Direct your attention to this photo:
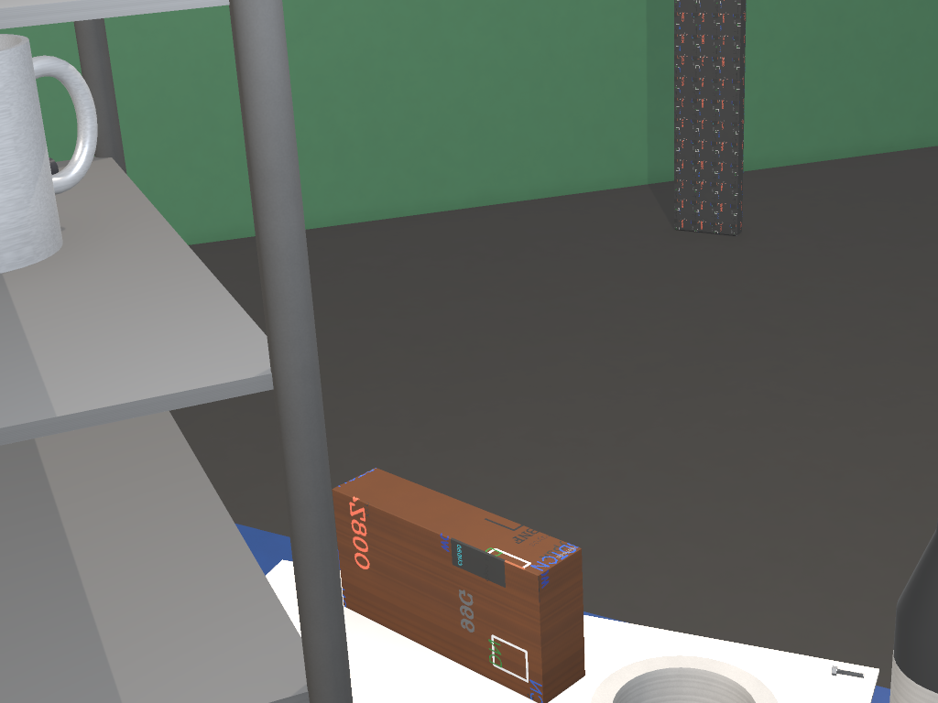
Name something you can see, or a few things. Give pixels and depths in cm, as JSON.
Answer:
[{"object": "box", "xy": [463, 582], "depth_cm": 79.8}]

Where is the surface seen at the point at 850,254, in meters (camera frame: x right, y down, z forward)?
(0.970, -0.246, 3.552)

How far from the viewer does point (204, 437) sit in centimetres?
272.3

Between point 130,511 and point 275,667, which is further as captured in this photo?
point 130,511

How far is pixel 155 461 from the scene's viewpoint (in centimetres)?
77.0

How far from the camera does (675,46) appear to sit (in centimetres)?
364.9

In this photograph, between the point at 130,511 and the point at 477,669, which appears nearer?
the point at 130,511

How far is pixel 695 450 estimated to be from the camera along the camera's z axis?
254.8cm

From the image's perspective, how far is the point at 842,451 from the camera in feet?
8.243

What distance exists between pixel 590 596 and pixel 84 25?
4.778ft

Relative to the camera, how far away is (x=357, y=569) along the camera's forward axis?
2.845ft

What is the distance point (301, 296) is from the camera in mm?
496

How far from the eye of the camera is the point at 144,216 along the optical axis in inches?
28.45

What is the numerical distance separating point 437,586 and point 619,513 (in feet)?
5.110

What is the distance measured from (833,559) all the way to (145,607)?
5.599 ft

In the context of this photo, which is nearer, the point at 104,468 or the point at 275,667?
the point at 275,667

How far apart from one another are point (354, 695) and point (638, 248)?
2.979 meters

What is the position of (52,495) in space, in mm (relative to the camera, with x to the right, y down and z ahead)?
(-220, 76, 738)
